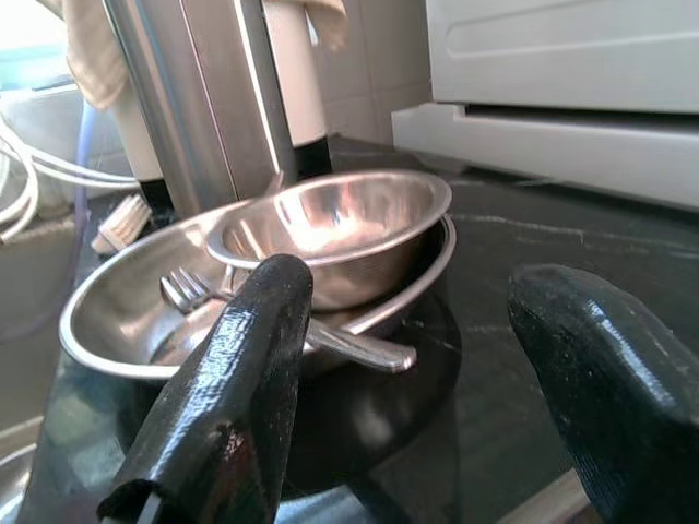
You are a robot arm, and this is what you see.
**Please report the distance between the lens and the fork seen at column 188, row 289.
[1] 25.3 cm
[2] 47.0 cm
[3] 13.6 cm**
1

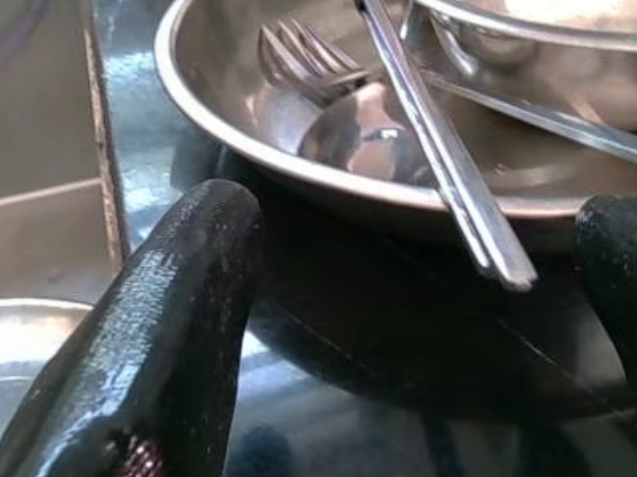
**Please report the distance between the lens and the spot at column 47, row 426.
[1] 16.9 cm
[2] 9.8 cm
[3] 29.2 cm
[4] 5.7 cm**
4

